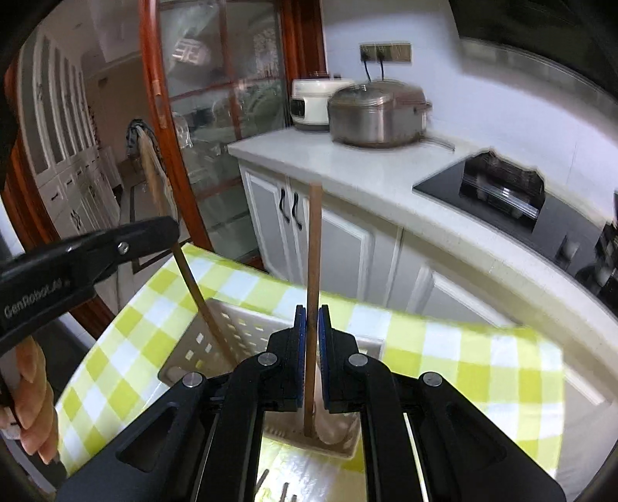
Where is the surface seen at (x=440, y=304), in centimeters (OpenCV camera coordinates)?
(27.1, 10.2, 44.2)

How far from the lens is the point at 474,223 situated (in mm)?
335

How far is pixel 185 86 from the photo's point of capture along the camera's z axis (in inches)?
28.33

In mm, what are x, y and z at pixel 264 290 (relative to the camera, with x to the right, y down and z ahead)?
(-77, 57, 390)

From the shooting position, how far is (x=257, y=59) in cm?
85.7

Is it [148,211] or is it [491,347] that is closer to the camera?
[491,347]

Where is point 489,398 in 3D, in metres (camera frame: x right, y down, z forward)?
(0.237, 0.189, 0.205)

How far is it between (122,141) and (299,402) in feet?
18.329

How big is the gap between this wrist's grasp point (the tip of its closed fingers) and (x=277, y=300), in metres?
0.252

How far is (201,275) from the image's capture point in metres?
0.428

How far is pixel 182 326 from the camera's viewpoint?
1.111 ft

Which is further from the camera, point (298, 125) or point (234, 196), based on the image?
point (234, 196)

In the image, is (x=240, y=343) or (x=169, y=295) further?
(x=169, y=295)

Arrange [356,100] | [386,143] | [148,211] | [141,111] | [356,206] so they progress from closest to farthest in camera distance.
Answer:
1. [356,206]
2. [356,100]
3. [386,143]
4. [148,211]
5. [141,111]

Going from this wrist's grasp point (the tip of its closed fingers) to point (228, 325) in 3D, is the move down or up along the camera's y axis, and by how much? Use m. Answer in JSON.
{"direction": "down", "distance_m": 0.025}

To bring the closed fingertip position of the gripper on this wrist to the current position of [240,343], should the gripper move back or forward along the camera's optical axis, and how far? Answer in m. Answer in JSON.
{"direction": "forward", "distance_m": 0.081}

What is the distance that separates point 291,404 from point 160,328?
37.4cm

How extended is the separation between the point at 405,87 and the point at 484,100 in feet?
1.013

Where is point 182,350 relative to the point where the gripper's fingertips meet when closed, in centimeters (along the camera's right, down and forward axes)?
(-10.2, 3.8, 2.9)

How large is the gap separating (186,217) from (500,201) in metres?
1.182

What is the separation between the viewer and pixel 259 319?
0.175 meters

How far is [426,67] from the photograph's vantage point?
0.610 meters

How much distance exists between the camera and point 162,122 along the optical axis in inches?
28.51

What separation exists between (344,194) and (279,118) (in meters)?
0.933

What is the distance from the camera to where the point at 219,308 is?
0.185 meters

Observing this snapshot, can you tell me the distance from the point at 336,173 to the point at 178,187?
77.0 centimetres

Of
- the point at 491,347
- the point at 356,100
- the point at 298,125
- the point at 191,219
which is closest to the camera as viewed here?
the point at 491,347
